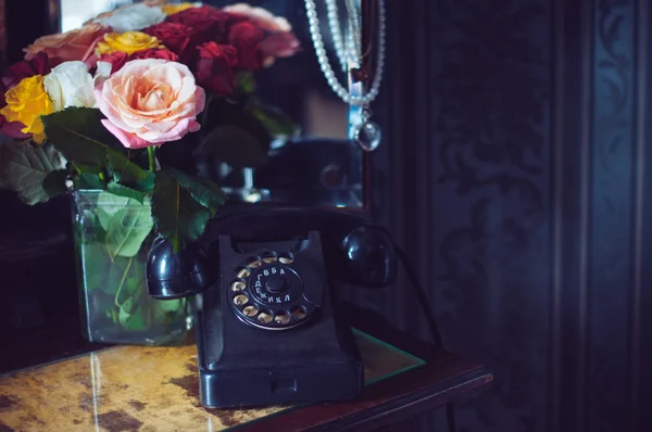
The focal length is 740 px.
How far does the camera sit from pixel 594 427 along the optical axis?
127 centimetres

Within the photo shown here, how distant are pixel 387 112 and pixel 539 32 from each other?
267mm

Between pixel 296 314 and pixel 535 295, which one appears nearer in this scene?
pixel 296 314

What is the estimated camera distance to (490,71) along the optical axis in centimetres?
119

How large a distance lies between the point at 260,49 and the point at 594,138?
55 centimetres

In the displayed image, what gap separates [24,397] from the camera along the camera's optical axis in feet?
2.46

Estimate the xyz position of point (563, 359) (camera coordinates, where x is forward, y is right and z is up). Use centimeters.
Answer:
(126, 40, -24)

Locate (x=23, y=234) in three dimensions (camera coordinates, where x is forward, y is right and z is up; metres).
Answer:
(1.01, -0.41, -0.03)

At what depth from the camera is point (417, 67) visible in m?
1.18

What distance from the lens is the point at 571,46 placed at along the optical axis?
3.81ft

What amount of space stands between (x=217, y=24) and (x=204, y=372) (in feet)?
1.48

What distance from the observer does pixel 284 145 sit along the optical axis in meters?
1.15

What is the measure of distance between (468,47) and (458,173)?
0.66 feet

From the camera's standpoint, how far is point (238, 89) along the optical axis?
1.04m

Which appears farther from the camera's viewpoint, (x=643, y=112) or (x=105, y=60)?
(x=643, y=112)

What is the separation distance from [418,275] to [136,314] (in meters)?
0.53

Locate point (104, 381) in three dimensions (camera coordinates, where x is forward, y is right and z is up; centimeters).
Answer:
(79, -23, -18)

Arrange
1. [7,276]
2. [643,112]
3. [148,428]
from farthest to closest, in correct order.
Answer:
[643,112] > [7,276] > [148,428]

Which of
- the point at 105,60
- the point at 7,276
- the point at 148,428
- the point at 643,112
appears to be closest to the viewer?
the point at 148,428

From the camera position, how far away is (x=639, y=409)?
1247 mm

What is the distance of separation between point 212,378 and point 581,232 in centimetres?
74

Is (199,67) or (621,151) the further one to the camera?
(621,151)

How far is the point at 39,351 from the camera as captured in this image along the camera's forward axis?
889 millimetres
